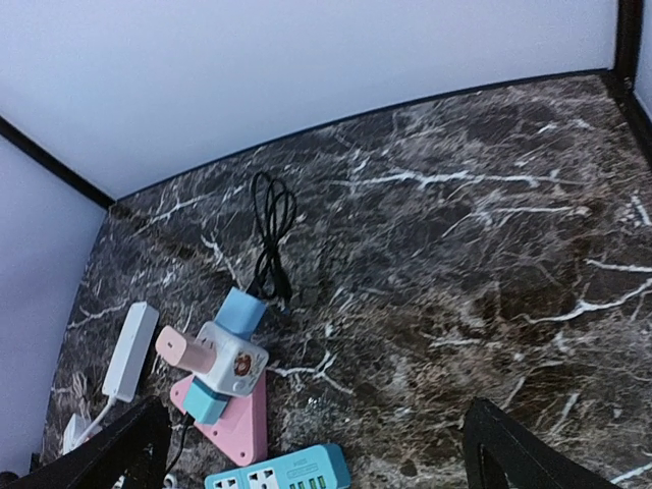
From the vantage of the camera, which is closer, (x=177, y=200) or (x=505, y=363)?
(x=505, y=363)

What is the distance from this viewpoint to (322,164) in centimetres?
49.8

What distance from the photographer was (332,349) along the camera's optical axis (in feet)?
1.176

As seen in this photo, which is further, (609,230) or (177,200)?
(177,200)

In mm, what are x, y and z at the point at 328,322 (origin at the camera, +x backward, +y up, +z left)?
(-376, -84, -13)

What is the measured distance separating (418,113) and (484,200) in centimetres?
17.8

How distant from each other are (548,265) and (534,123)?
0.192 meters

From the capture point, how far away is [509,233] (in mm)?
321

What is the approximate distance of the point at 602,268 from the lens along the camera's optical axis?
0.255 metres

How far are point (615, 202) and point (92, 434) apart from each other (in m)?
0.729

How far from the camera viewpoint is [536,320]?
0.271m

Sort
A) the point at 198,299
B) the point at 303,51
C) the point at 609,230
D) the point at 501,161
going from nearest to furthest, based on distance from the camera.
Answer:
the point at 609,230 < the point at 501,161 < the point at 303,51 < the point at 198,299

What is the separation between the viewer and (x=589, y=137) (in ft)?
1.031

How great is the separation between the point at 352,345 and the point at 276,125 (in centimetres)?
40.4

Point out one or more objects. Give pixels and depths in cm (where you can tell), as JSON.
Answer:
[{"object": "teal power strip", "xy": [280, 474], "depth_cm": 28.5}, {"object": "light blue plug", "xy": [241, 311], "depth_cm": 34.0}, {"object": "black cable", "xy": [272, 229]}, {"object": "pink triangular socket", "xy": [240, 425], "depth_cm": 33.0}, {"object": "white cube socket", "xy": [232, 363], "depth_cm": 31.0}, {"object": "pink plug", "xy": [183, 349], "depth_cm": 28.1}]

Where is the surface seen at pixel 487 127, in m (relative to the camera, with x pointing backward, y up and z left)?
(-0.391, 0.149, -0.217)

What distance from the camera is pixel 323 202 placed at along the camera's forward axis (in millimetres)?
464

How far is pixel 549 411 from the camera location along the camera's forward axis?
229 mm
